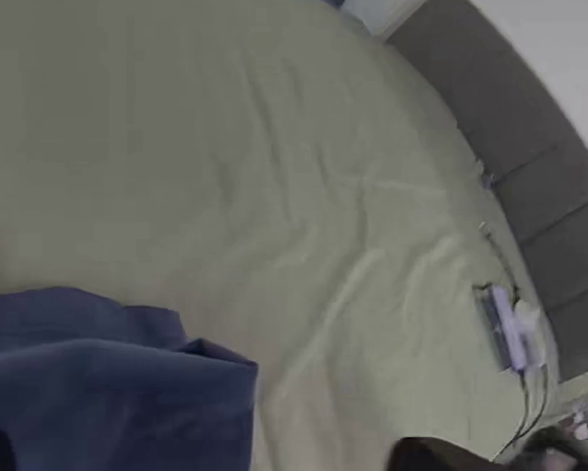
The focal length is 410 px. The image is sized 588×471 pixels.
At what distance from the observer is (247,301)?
268 mm

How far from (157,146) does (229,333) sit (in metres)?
0.142

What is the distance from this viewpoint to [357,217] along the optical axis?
435mm

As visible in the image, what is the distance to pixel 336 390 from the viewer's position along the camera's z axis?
11.52 inches

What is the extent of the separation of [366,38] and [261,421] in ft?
3.410

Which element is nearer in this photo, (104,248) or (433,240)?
(104,248)

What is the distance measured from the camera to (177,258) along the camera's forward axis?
0.793 ft

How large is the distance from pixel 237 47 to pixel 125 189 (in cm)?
29.2

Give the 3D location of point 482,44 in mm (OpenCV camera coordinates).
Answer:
(552, -527, 1010)

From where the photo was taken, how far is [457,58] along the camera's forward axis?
1.061m

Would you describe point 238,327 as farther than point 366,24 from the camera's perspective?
No

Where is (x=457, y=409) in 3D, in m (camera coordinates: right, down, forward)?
(0.197, 0.193, 0.424)

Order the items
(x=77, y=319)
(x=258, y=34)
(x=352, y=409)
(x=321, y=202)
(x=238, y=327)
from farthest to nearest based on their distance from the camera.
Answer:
(x=258, y=34)
(x=321, y=202)
(x=352, y=409)
(x=238, y=327)
(x=77, y=319)

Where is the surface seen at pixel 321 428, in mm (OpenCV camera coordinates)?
(24, 133, 265)

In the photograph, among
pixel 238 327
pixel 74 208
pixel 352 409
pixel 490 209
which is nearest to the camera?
pixel 74 208

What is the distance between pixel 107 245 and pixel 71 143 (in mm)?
74

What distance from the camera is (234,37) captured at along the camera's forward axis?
46.3cm

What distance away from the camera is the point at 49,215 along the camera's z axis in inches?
7.54

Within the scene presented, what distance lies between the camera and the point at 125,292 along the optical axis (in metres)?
0.205

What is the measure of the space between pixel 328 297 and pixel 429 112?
76.2 cm

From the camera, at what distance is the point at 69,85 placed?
0.244m

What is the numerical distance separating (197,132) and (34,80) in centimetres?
13.4

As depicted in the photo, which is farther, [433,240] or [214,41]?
[433,240]
